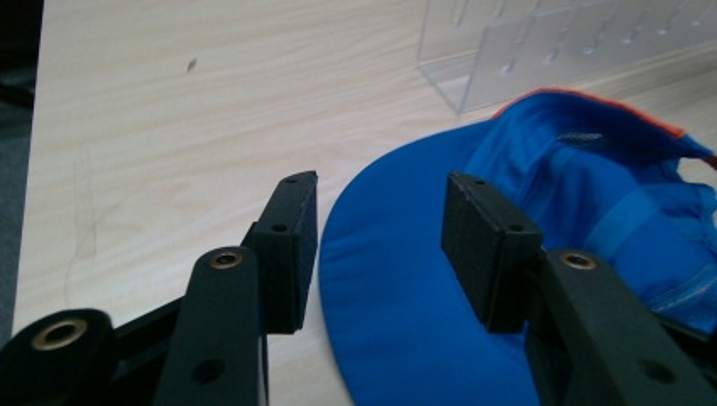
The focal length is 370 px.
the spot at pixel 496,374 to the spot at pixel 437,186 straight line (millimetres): 93
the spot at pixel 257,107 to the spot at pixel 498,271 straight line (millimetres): 231
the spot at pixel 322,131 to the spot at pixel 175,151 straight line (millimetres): 98
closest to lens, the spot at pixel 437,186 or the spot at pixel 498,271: spot at pixel 498,271
